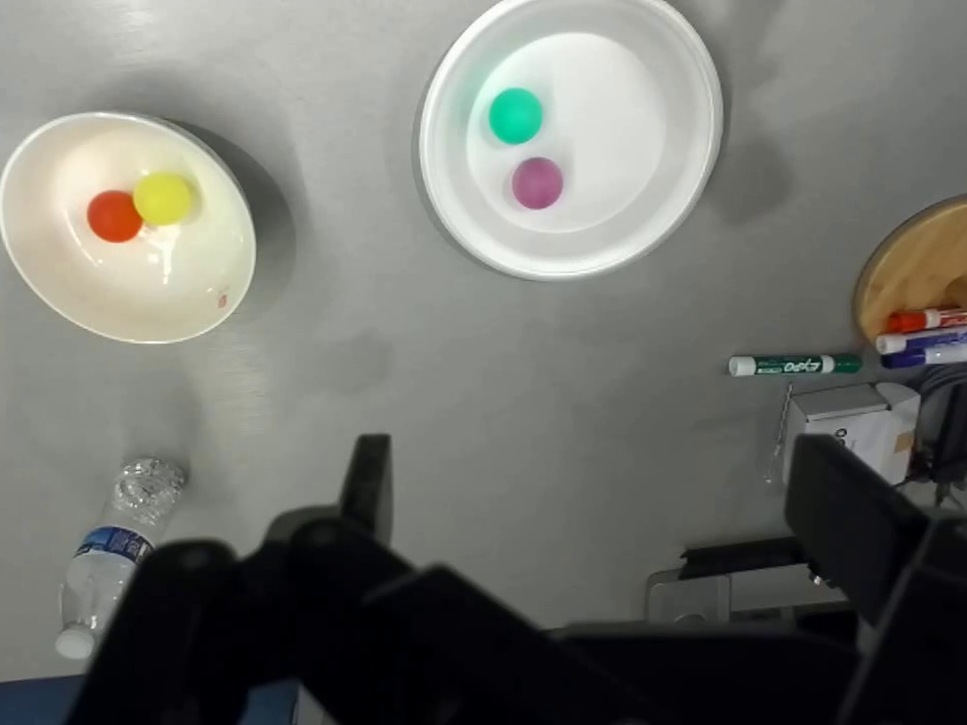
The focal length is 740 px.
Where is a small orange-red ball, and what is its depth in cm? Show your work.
Pixel: (112, 209)
Endpoints: (103, 193), (123, 241)
Span in pixels = sqrt((123 - 103)**2 + (241 - 193)**2) = 52 px
Real span ~ 3.7 cm
Distance = focal length * real span / span in pixels = 740 * 3.7 / 52 = 52.7 cm
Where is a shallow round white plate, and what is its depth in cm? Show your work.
Pixel: (608, 56)
Endpoints: (419, 139), (719, 139)
Span in pixels = 719 - 419 = 300 px
Real span ~ 22.4 cm
Distance = focal length * real span / span in pixels = 740 * 22.4 / 300 = 55.3 cm
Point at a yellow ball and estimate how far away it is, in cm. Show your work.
Pixel: (161, 194)
Endpoints: (133, 199), (191, 199)
Span in pixels = 191 - 133 = 58 px
Real span ~ 4.0 cm
Distance = focal length * real span / span in pixels = 740 * 4.0 / 58 = 51.0 cm
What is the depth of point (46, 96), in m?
0.541
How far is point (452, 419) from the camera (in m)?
0.718
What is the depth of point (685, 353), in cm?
68.6
